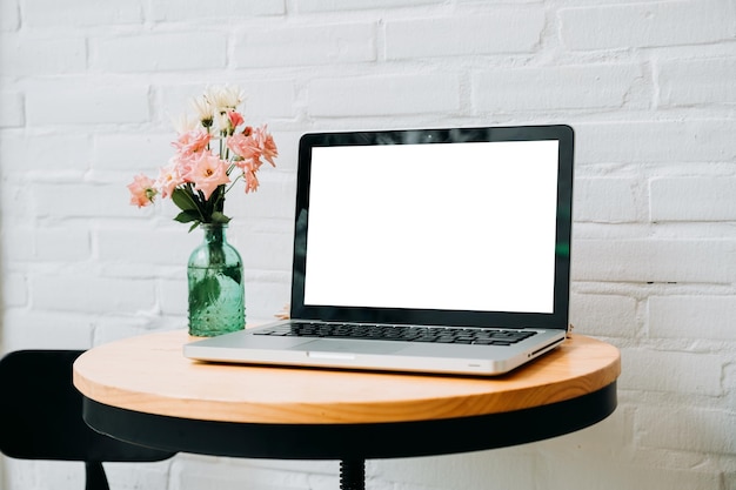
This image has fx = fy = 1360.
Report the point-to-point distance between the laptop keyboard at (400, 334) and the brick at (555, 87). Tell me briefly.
Roughly 0.45 m in a straight line.
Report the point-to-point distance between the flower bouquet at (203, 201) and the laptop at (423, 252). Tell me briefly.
Roughly 0.26 m in a straight line.
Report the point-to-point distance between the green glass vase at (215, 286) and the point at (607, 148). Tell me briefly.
Roughly 0.52 m in a straight line.
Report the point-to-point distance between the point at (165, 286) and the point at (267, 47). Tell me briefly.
Roughly 0.37 m in a straight line.
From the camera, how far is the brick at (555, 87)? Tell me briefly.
Roughly 1.71 m.
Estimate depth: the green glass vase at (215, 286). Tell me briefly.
The depth is 1.58 m.
